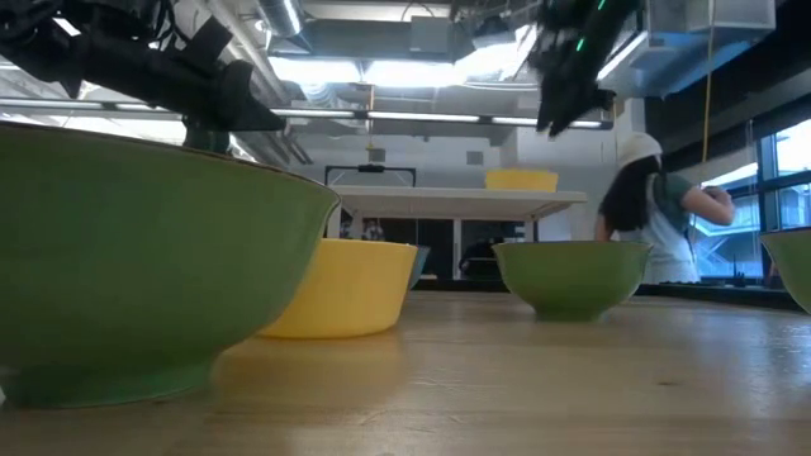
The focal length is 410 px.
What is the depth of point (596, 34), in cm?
58.3
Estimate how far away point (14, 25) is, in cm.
37.2
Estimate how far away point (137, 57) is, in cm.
41.1
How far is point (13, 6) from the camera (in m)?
0.373
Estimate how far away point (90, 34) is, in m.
0.393
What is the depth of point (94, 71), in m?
0.397
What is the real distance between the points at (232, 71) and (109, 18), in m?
0.133
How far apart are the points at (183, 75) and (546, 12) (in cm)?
53.2
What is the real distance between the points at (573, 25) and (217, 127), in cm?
54.0
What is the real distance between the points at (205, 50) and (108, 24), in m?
0.091
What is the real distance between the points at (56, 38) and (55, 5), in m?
0.029
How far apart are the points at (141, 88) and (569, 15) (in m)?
0.578
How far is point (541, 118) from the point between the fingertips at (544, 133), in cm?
3.1
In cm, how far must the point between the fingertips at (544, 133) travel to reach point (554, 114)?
4.2
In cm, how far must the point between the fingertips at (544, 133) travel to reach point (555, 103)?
5.8
